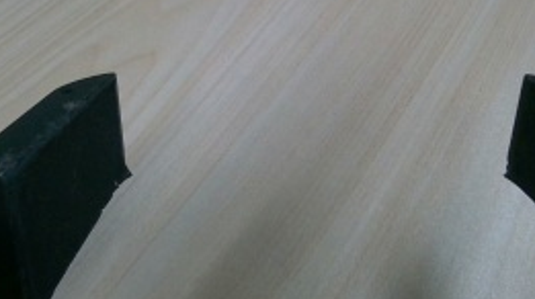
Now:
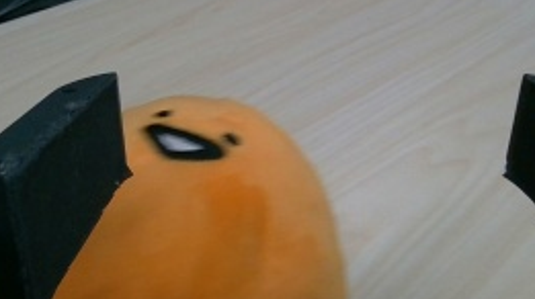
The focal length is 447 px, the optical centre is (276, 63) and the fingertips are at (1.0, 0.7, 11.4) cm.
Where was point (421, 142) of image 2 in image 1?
[89, 39]
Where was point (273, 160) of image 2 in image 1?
out of view
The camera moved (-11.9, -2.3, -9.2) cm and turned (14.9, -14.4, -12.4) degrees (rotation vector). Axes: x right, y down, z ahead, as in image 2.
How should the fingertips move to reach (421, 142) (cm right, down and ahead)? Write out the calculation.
In image 1: (89, 39)
Lens distortion: small
Corrected for the turn = (89, 39) rotated by (-14.9, 14.4, 12.4) degrees = (206, 128)
Disparity in x = 206 - 421 = -215 px
Pixels from centre = 206 - 276 = -70 px
Depth = (focal length * move right - pixels from centre * move ahead) / disparity = (447 * (-11.9) - (-70) * (-9.2)) / (-215) = (-5319.3 - 644) / (-215) = -5963.3 / (-215) = 27.7 cm
Right of the camera = (x - centre x) * depth / focal length = (421 - 276) * 27.7 / 447 = 9.0 cm
Down from the camera = (y - centre y) * depth / focal length = (142 - 63) * 27.7 / 447 = 4.9 cm
From the fingertips = (right, down, depth) - fingertips = (9.0, 4.9, 27.7) - (1.0, 0.7, 11.4) = (8.0, 4.2, 16.3) cm
Between the fingers? no
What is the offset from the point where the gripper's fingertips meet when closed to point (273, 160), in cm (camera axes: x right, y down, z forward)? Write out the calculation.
In image 1: out of view, so can't triangulate
Depth ~ 15.7 cm
Right of the camera = (x - centre x) * depth / focal length = (273 - 276) * 15.7 / 447 = -0.1 cm
Down from the camera = (y - centre y) * depth / focal length = (160 - 63) * 15.7 / 447 = 3.4 cm
From the fingertips = (right, down, depth) - fingertips = (-0.1, 3.4, 15.7) - (1.0, 0.7, 11.4) = (-1.1, 2.7, 4.3) cm
Between the fingers? no
